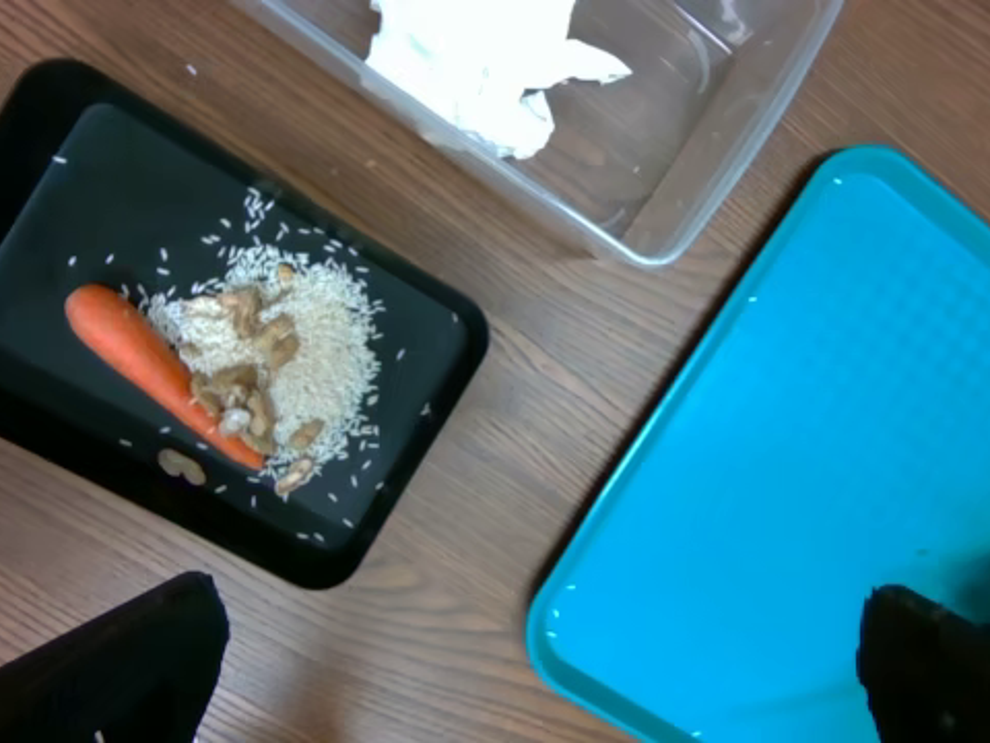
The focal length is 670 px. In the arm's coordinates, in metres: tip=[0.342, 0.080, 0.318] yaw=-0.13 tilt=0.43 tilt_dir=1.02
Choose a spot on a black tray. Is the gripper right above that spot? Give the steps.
Black tray: at (91, 184)
Spot straight below the gripper: (447, 395)
Gap right in the image ≈ -0.198 m
Gap up in the image ≈ 0.118 m
Image right, in the arm's axes = (cos(yaw), sin(yaw)) = (cos(-0.13), sin(-0.13)) = (0.992, -0.130)
Image up, in the arm's axes = (-sin(yaw), cos(yaw)) = (0.130, 0.992)
Move = gap right * image right + gap up * image up = -0.198 * (0.992, -0.130) + 0.118 * (0.130, 0.992) = (-0.181, 0.143) m
Target = tip + move = (0.342, 0.080) + (-0.181, 0.143) = (0.161, 0.223) m
Distance to move = sqrt((-0.181)^2 + 0.143^2) = 0.231 m
Lined up (within 0.02 m)? 0.231 >= 0.02, so no
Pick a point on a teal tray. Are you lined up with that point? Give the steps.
Teal tray: at (887, 424)
Spot straight below the gripper: (447, 395)
Gap right in the image ≈ 0.303 m
Gap up in the image ≈ -0.021 m
Image right, in the arm's axes = (cos(yaw), sin(yaw)) = (cos(-0.13), sin(-0.13)) = (0.992, -0.130)
Image up, in the arm's axes = (-sin(yaw), cos(yaw)) = (0.130, 0.992)
Move = gap right * image right + gap up * image up = 0.303 * (0.992, -0.130) + (-0.021) * (0.130, 0.992) = (0.298, -0.060) m
Target = tip + move = (0.342, 0.080) + (0.298, -0.060) = (0.640, 0.020) m
Distance to move = sqrt(0.298^2 + (-0.060)^2) = 0.304 m
Lined up (within 0.02 m)? 0.304 >= 0.02, so no
